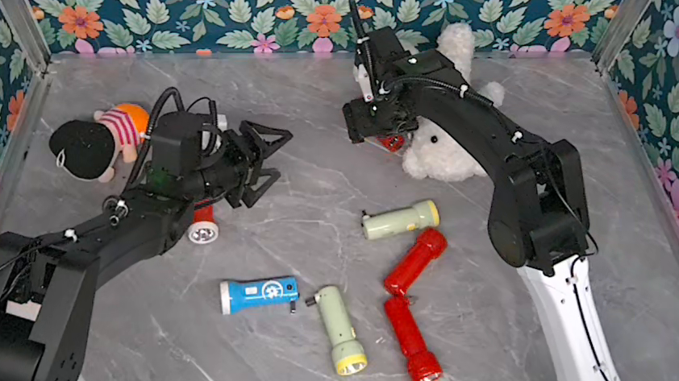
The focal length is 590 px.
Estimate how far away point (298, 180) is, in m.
1.040
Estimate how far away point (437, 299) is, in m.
0.907
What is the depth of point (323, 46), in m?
1.244
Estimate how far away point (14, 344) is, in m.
0.467
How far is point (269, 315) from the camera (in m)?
0.887
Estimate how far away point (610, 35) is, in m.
1.206
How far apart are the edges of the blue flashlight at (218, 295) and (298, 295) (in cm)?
11.9
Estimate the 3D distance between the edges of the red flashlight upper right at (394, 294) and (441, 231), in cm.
12.5
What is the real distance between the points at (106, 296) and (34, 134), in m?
0.375
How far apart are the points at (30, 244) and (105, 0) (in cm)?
73.7
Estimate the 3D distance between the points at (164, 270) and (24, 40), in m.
0.586
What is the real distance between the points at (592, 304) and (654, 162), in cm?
59.3
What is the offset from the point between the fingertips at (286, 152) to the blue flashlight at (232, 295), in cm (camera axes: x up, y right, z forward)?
-20.8, -7.9, -2.3
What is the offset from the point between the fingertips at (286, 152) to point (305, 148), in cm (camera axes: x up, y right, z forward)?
-0.6, 3.2, 19.3
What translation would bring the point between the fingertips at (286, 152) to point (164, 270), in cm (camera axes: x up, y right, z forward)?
-19.0, -19.5, 4.9
